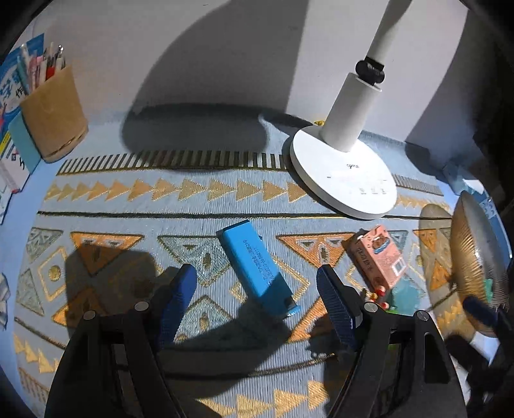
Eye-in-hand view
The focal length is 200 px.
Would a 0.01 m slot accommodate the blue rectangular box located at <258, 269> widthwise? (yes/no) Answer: no
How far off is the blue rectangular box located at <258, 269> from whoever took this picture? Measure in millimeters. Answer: Approximately 135 mm.
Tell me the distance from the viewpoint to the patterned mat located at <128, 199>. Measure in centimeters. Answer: Looks like 16.0 cm.
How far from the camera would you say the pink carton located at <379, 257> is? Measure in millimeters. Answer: I'd say 149 mm.
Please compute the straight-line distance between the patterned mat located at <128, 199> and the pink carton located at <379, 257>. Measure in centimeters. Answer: Roughly 23.9 cm in a straight line.
